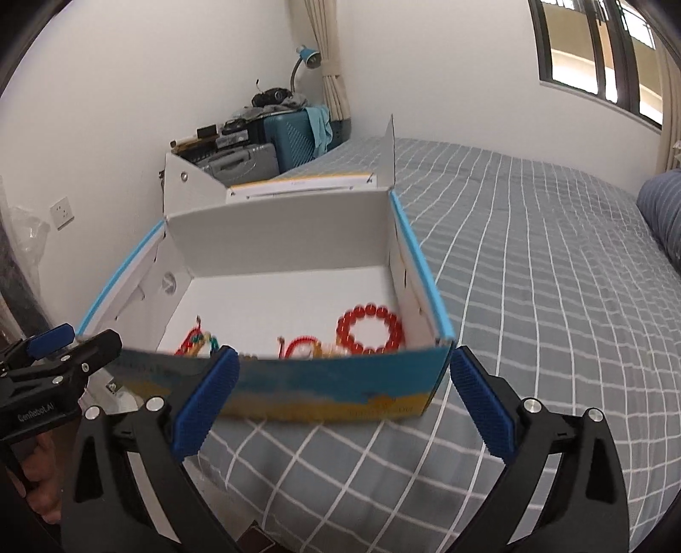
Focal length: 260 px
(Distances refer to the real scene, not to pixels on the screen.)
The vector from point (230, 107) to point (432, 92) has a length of 93.9 centimetres.
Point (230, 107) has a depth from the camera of 92.9 centimetres.
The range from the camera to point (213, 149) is 84.9 centimetres.
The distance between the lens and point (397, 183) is 77.4 centimetres.
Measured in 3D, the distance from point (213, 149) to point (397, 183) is 72.4 centimetres.
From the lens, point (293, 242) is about 35.5 centimetres away.
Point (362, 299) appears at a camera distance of 32.9 centimetres.
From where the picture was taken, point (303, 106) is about 103.9 centimetres away.
